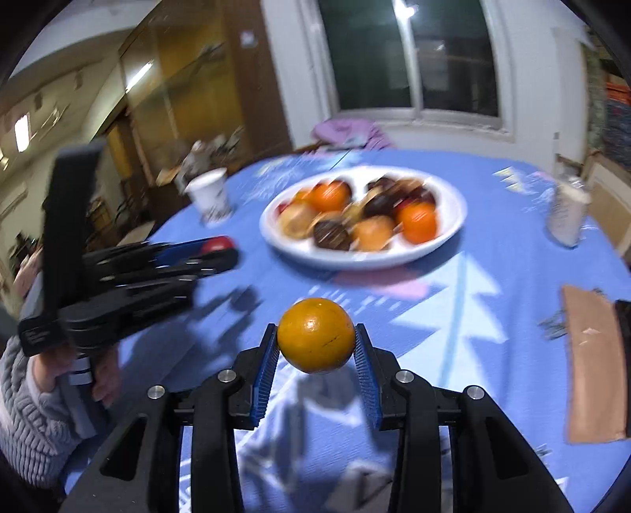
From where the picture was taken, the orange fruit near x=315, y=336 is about 0.101 m away.
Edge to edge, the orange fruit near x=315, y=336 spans 0.036 m.
